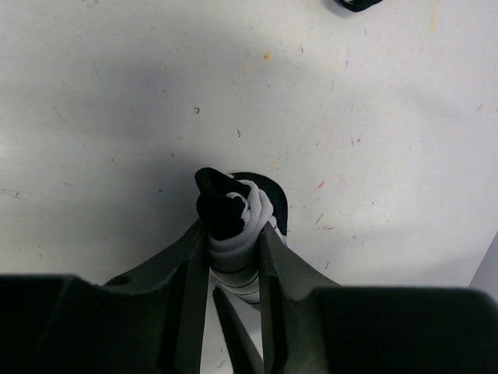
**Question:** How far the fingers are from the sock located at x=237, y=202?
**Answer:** 26 millimeters.

